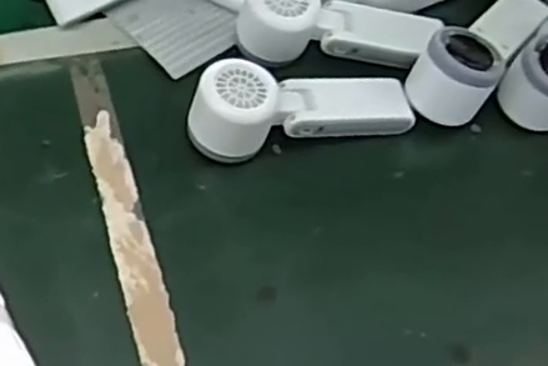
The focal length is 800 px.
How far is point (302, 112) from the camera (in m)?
0.570
